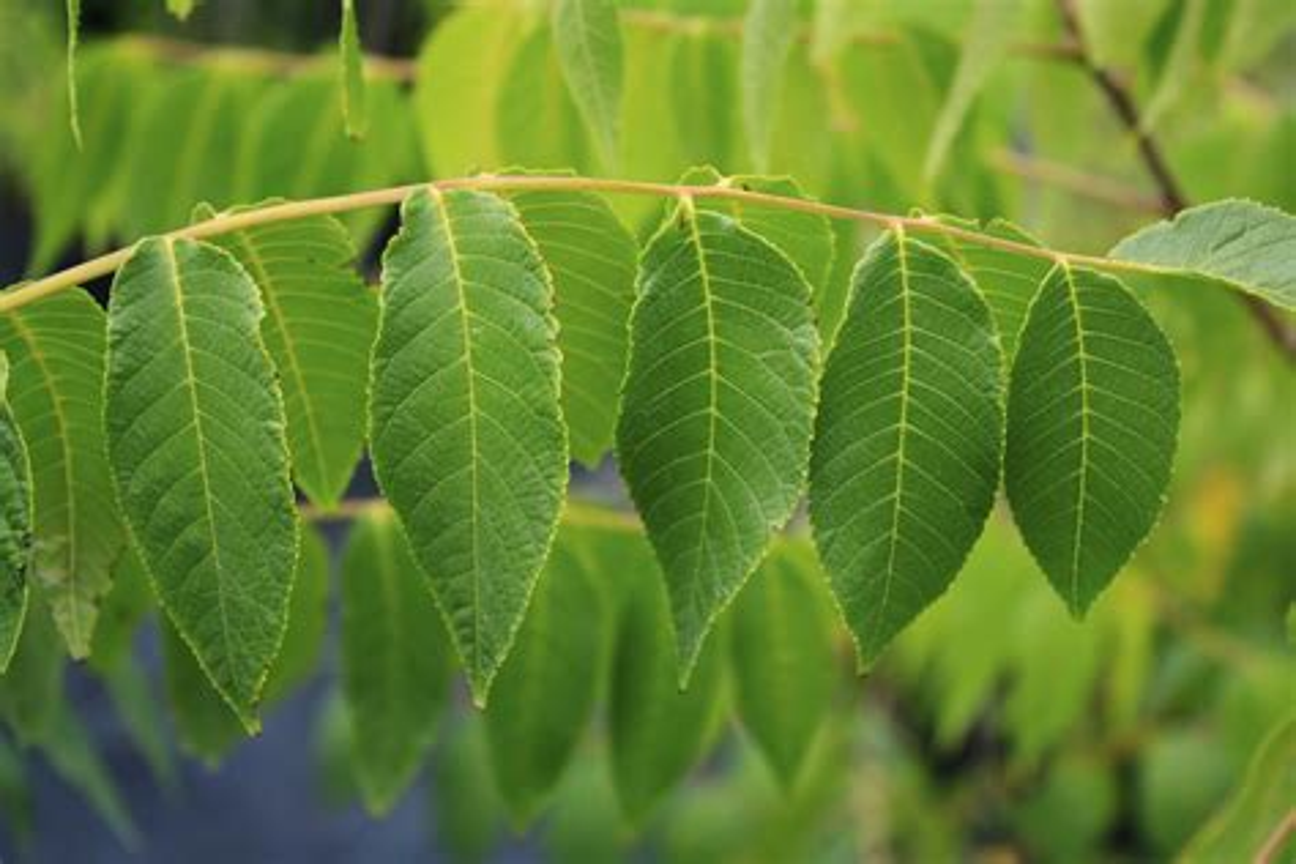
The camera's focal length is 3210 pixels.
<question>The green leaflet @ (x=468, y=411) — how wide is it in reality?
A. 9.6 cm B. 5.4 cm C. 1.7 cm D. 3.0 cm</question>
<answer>D</answer>
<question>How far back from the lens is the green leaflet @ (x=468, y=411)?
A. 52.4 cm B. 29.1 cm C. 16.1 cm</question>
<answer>A</answer>
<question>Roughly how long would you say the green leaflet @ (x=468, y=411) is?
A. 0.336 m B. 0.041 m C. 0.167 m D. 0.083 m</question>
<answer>D</answer>
